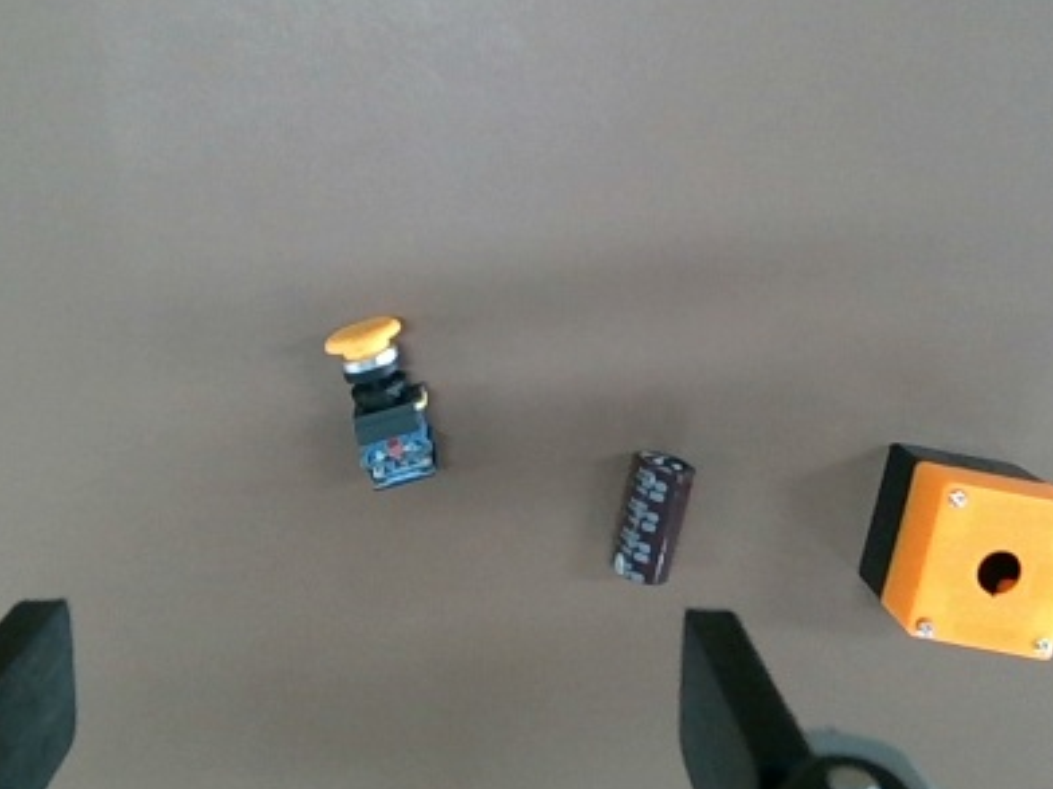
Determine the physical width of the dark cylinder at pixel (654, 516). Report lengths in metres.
Probably around 0.033 m.

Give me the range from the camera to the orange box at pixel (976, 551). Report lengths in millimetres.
482 mm or so.

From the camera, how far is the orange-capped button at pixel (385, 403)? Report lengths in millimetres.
The orange-capped button at pixel (385, 403) sits about 510 mm away.

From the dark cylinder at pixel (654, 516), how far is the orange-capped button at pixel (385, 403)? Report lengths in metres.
Around 0.145 m, point to point.

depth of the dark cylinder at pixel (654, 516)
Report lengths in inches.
Roughly 20.4 in from the viewpoint.

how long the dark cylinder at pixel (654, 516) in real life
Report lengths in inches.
2.6 in, roughly.

